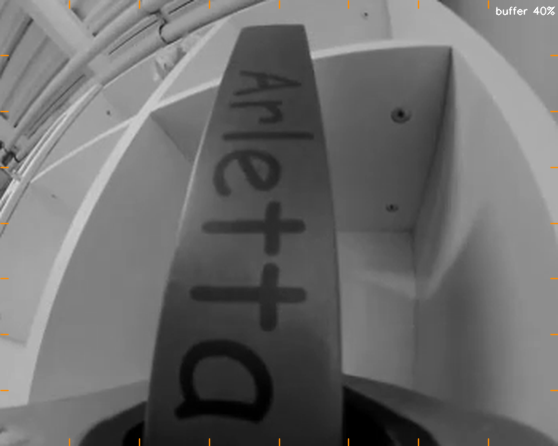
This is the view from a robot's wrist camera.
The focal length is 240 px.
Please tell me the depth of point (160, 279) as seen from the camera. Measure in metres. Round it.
0.22 m

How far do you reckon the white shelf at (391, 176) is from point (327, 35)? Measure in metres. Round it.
0.32 m

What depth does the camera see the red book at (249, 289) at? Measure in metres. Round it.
0.06 m

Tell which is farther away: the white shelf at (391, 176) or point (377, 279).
point (377, 279)

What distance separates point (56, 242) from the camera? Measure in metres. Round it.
0.41 m

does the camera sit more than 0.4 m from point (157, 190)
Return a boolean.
false

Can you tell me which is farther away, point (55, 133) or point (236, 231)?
point (55, 133)

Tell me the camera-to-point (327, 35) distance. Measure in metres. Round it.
0.38 m

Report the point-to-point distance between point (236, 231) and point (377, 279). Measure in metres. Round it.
0.28 m

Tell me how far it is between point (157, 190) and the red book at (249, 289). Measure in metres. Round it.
0.20 m

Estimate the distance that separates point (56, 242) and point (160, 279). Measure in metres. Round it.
0.42 m

